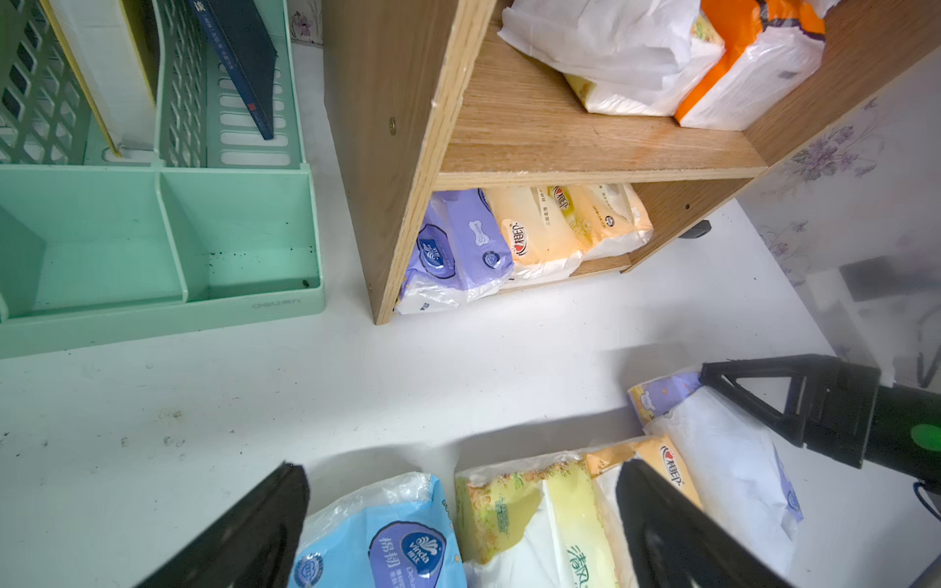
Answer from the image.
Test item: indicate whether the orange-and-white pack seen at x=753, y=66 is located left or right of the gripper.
Right
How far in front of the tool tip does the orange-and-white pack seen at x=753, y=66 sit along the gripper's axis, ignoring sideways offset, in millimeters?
~197 millimeters
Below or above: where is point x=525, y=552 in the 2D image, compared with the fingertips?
Below
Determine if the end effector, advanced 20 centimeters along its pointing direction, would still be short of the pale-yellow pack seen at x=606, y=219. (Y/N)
Y
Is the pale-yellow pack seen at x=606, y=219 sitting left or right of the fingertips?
Right
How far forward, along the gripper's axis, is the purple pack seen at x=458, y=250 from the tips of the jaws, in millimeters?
~181 millimeters
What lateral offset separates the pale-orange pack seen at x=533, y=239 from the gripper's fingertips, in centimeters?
Right by 6.2 centimeters
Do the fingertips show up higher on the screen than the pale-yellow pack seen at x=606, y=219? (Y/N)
N
